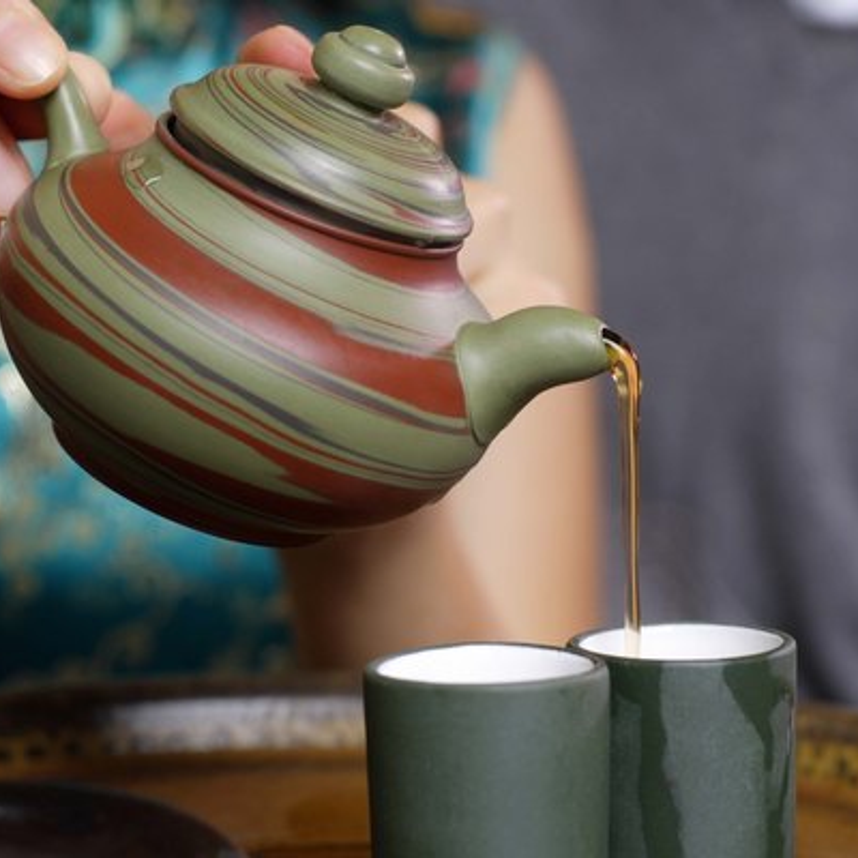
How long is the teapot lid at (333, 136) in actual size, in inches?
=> 2.1
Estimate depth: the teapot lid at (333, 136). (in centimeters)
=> 50.9
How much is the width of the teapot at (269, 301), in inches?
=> 4.5
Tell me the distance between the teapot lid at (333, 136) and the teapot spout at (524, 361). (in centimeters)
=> 5.5
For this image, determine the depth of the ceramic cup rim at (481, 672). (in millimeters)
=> 529
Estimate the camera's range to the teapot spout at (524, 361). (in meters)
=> 0.514
